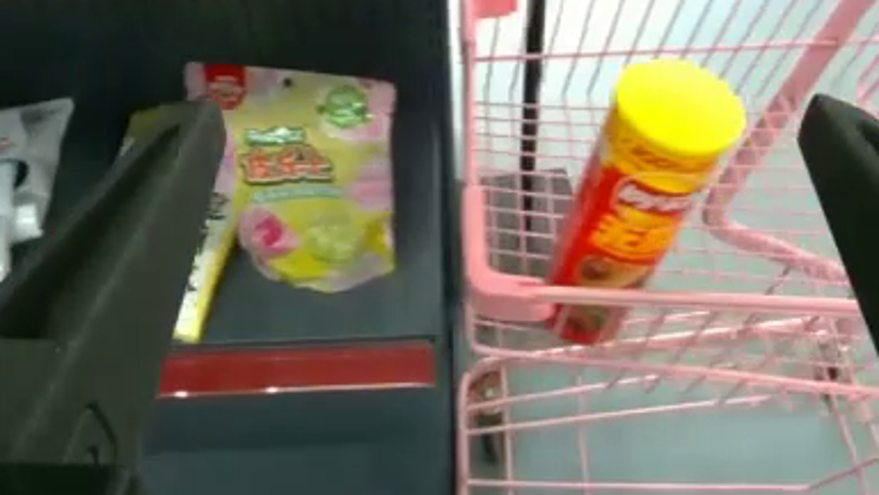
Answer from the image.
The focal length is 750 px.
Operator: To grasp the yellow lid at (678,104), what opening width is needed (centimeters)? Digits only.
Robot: 7.1
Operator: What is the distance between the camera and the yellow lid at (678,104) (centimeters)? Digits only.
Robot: 41.0
